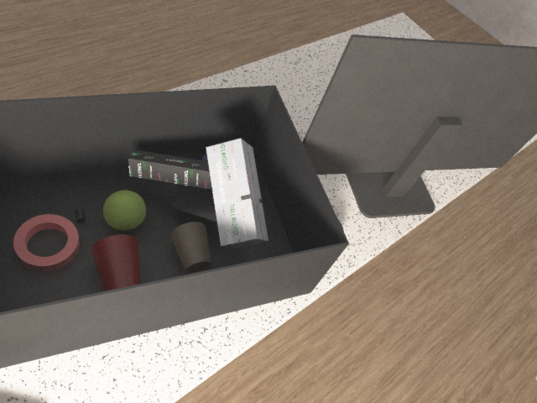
Question: depth of the cup at 192,246
Round it.
Answer: 94 cm.

Question: Give the depth of the monitor at 419,114 relative to the camera. Round it.
Answer: 100 cm.

Question: Tell me how far it is between the monitor at 419,114 and the box at 169,169. Round it.
Answer: 53 cm.

